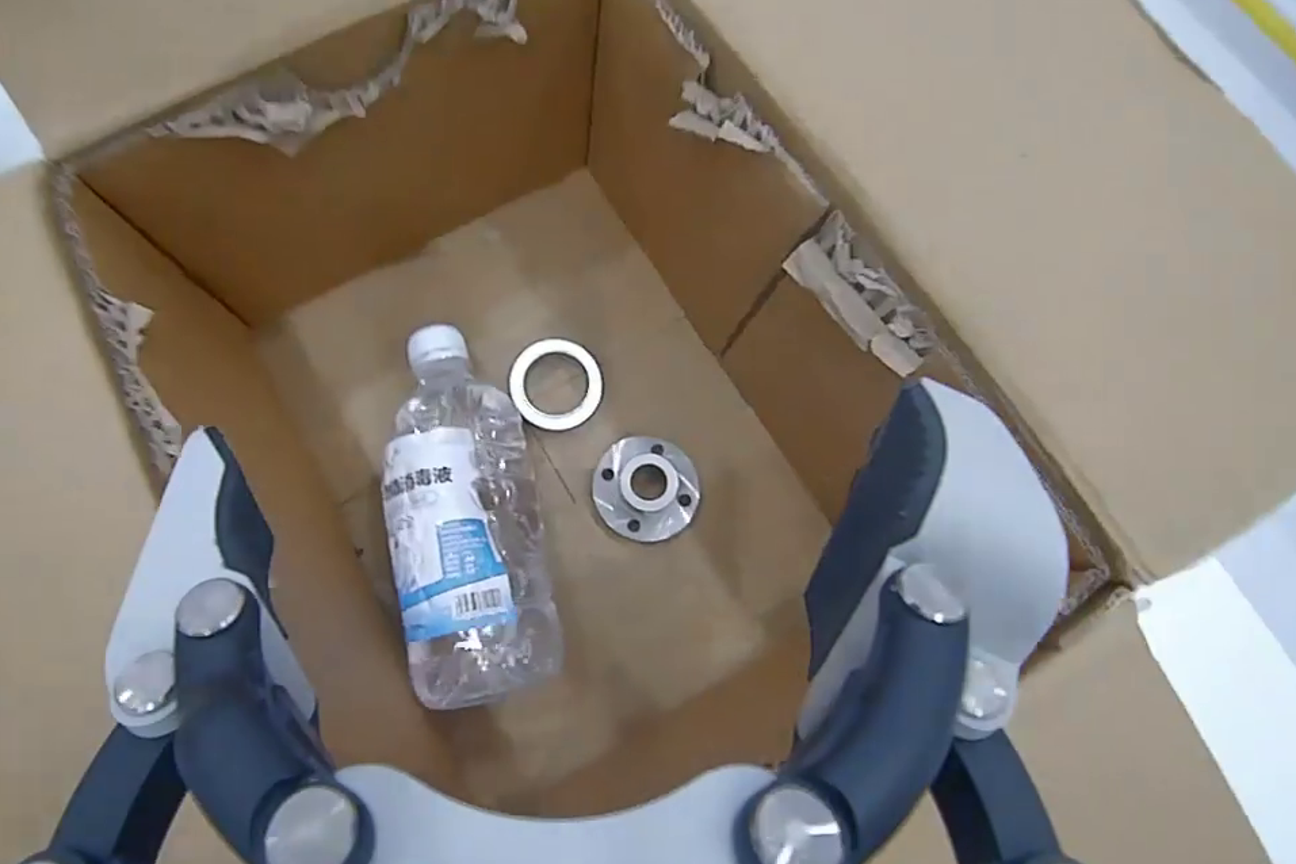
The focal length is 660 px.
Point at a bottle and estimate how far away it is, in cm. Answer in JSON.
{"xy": [480, 620], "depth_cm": 27.5}
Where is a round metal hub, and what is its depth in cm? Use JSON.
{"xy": [642, 481], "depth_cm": 34.8}
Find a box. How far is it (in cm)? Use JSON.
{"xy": [817, 129], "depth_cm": 22.1}
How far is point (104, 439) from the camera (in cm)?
19.5
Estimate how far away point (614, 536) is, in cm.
34.6
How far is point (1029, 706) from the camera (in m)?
0.180
